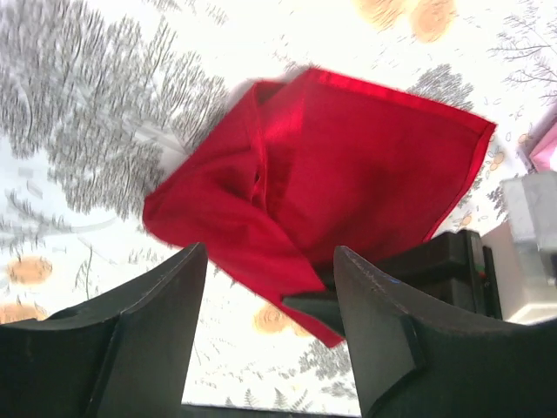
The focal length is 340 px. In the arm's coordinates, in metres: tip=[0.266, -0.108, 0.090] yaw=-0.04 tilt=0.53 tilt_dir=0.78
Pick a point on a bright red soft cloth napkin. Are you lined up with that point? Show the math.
Bright red soft cloth napkin: at (325, 160)
Spot straight below the gripper: (233, 199)
Gap right in the picture ≈ 0.067 m
Gap up in the picture ≈ 0.010 m
Picture right, in the arm's axes = (cos(yaw), sin(yaw)) = (cos(-0.04), sin(-0.04)) = (0.999, -0.040)
Picture up, in the arm's axes = (-sin(yaw), cos(yaw)) = (0.040, 0.999)
Move = gap right · picture right + gap up · picture up = 0.067 · (0.999, -0.040) + 0.010 · (0.040, 0.999) = (0.067, 0.007) m
New position = tip + move = (0.266, -0.108) + (0.067, 0.007) = (0.333, -0.101) m
Length of the move = √(0.067² + 0.007²) = 0.067 m
Lined up (within 0.02 m)? 0.067 ≥ 0.02, so no
